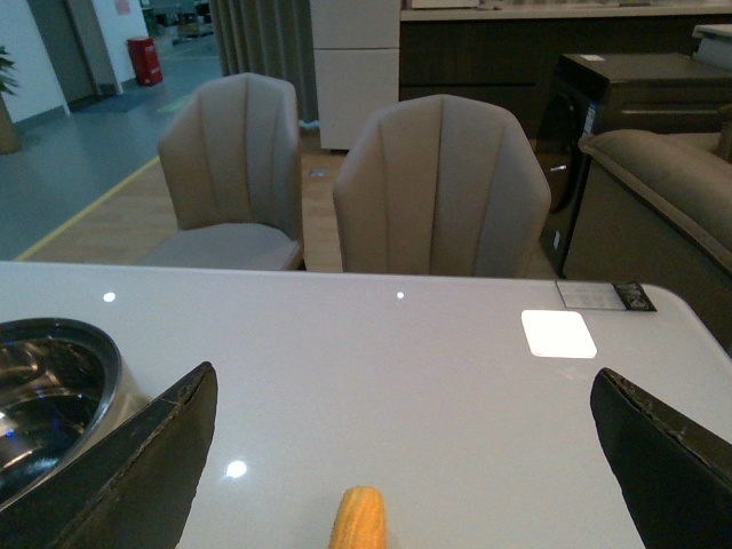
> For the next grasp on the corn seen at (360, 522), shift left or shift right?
left
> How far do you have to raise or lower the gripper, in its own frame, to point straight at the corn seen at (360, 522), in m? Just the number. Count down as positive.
0.28
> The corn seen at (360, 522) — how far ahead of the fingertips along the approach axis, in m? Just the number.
0.14
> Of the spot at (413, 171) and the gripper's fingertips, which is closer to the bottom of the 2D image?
the gripper's fingertips
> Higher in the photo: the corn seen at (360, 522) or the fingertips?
the fingertips
